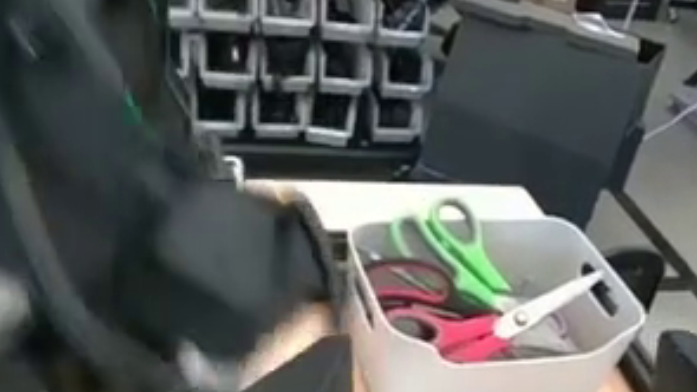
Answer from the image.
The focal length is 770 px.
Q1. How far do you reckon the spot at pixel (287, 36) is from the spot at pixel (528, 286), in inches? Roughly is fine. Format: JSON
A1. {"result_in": 67}

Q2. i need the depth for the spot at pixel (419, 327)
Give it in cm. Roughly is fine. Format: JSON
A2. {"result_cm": 53}

